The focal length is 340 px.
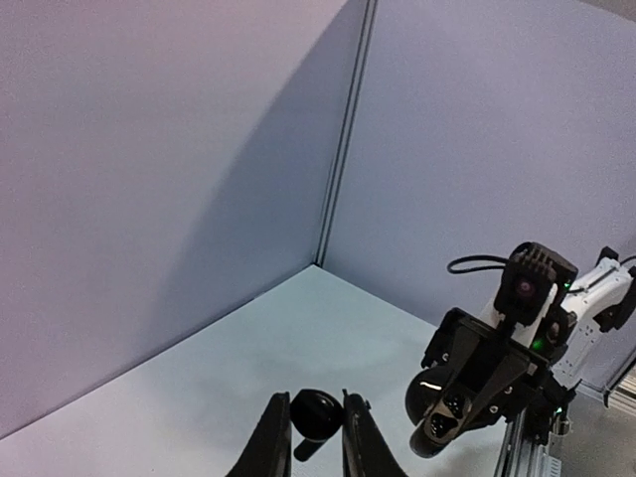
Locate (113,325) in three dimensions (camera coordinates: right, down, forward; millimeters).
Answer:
(-362, 165, 521)

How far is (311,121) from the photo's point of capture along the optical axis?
81.0 centimetres

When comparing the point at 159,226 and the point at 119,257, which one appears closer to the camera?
the point at 119,257

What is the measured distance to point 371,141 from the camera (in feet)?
3.03

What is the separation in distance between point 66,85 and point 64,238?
21.1 cm

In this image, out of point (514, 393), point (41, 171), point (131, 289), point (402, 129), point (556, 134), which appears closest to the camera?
point (514, 393)

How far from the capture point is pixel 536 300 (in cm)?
19.9

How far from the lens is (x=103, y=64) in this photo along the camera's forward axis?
0.35 metres

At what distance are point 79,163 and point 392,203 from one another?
2.553 feet

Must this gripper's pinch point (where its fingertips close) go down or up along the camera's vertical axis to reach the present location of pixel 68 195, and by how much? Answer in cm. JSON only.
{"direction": "up", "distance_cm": 10.6}

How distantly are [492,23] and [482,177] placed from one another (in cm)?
39.5

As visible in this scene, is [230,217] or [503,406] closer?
[503,406]

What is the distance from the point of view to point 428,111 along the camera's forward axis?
2.646 feet

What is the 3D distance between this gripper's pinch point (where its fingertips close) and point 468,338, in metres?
0.19

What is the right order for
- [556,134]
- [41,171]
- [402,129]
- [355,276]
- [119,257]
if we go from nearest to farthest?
[41,171] → [119,257] → [556,134] → [402,129] → [355,276]

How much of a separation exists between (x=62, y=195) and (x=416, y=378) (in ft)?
1.53

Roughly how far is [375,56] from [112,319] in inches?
35.07

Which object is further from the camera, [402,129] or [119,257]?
[402,129]

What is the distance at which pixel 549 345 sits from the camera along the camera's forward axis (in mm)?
296

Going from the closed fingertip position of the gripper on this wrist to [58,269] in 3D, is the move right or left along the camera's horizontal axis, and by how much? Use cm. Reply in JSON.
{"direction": "left", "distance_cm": 37.8}

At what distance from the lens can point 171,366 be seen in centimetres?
61.6

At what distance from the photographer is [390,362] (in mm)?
745

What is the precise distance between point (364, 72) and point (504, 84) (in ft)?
1.26

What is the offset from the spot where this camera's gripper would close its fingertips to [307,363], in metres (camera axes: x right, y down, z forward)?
(-0.017, 0.230, 0.613)

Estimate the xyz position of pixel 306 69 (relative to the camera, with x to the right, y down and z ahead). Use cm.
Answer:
(-1.9, -37.3, 70.6)

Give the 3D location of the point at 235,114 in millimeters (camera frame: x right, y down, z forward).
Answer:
(-149, -221, 592)

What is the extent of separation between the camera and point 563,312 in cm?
30.9
